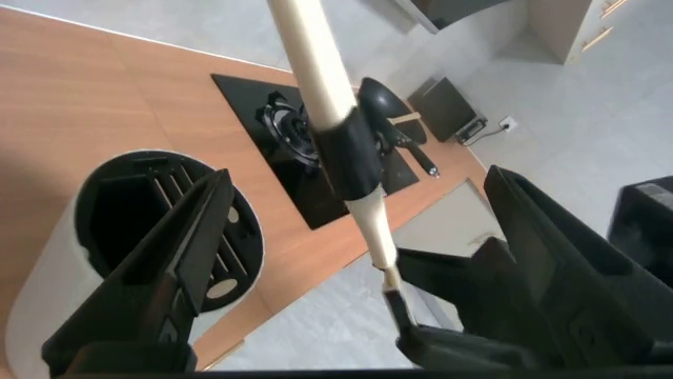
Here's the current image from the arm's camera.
range delta the black cooktop at pixel (258,111) minus the white cylindrical cutlery holder at pixel (47,262) = 57.7 cm
the black cooktop at pixel (258,111) ↔ the white cylindrical cutlery holder at pixel (47,262) distance = 62.9 cm
range to the point at (73,294) = 22.1 cm
nearer item, the point at (632,174) vs the point at (213,43) = the point at (213,43)
the point at (25,190) depth from viewpoint = 37.0 cm
distance from camera to the point at (605,131) = 154.8 cm
the point at (57,280) distance to camera = 23.0 cm
the point at (364,352) depth estimate = 174.5 cm
